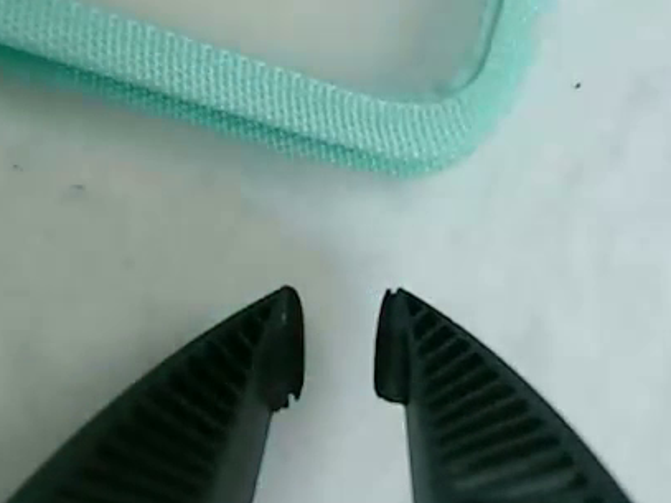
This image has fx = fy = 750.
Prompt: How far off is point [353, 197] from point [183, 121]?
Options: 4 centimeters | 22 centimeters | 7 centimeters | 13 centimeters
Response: 4 centimeters

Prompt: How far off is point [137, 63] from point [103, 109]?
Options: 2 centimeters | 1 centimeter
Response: 2 centimeters

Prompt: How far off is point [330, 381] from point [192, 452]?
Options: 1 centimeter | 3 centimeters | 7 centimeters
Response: 7 centimeters

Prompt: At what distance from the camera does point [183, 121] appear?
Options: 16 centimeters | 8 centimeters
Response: 16 centimeters

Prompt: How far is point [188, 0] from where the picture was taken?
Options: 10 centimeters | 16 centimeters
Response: 16 centimeters

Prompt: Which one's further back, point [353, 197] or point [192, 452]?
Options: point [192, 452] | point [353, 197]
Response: point [353, 197]

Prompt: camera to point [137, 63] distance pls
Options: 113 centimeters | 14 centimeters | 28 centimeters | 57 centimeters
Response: 14 centimeters

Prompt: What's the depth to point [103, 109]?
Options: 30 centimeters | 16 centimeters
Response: 16 centimeters

